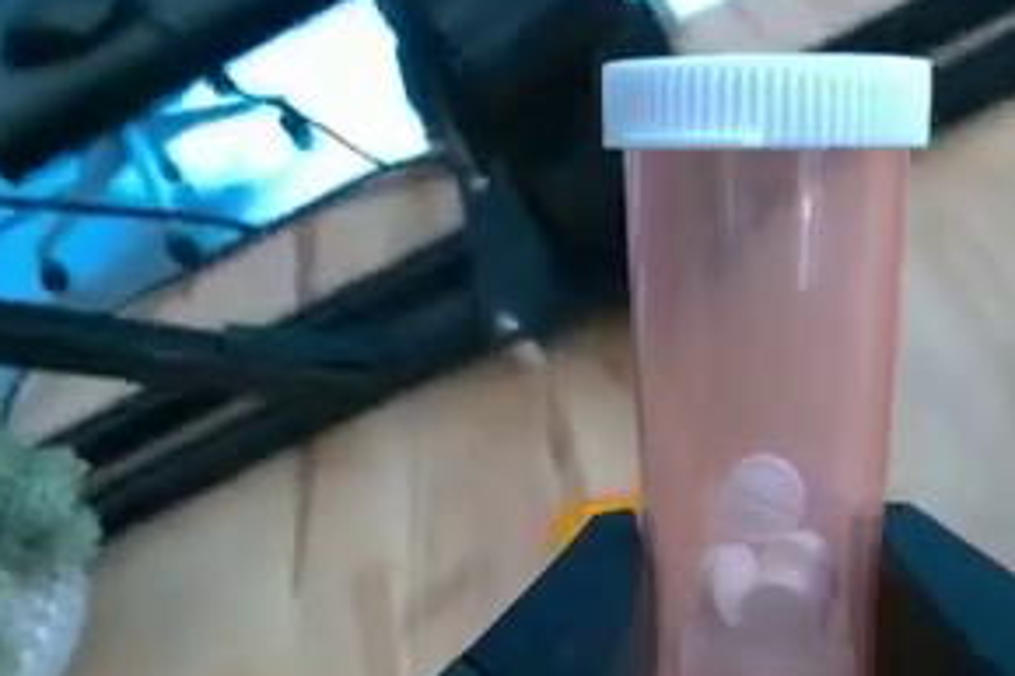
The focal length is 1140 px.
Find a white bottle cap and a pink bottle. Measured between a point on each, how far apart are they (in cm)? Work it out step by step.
White bottle cap: pixel (705, 99), depth ≈ 8.7 cm
Pink bottle: pixel (764, 138), depth ≈ 8.8 cm
Difference in the image plane ≈ 0.5 cm
Depth difference = 8.8 - 8.7 = 0.1 cm
Total distance = √(difference in the image plane² + depth difference²) = √(0.5² + 0.1²) = 0.5 cm
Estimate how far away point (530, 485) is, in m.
0.449
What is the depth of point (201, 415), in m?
0.537
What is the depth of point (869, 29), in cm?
52.5
